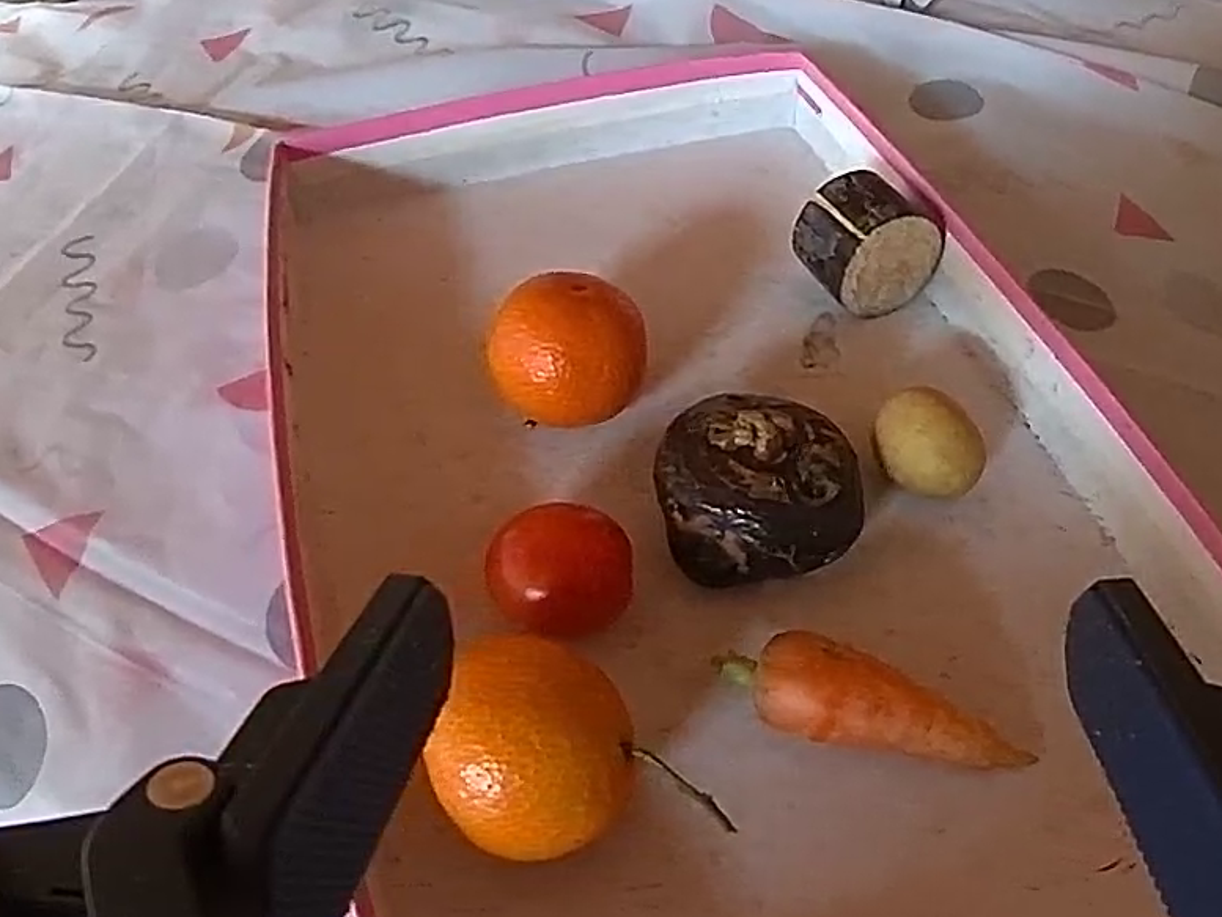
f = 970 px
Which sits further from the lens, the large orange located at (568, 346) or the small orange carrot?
large orange

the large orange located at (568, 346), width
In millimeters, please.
38

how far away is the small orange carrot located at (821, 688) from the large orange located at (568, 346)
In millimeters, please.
94

